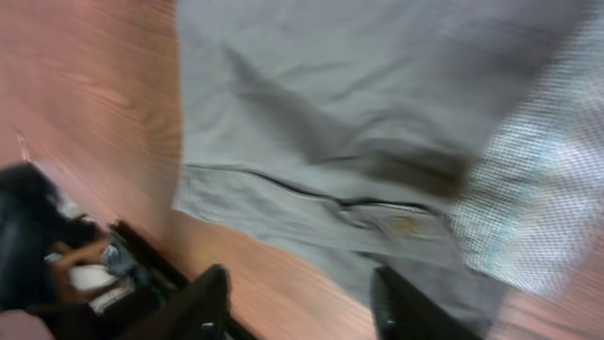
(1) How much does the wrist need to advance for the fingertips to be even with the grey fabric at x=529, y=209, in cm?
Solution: 6.4cm
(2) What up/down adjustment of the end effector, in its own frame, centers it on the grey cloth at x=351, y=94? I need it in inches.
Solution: up 1.3in
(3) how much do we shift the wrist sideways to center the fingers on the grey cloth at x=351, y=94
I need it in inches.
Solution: right 1.3in
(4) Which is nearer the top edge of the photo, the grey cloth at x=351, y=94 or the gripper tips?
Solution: the grey cloth at x=351, y=94
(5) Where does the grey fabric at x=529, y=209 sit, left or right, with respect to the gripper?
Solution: right
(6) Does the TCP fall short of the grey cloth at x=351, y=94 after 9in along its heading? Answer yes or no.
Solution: no
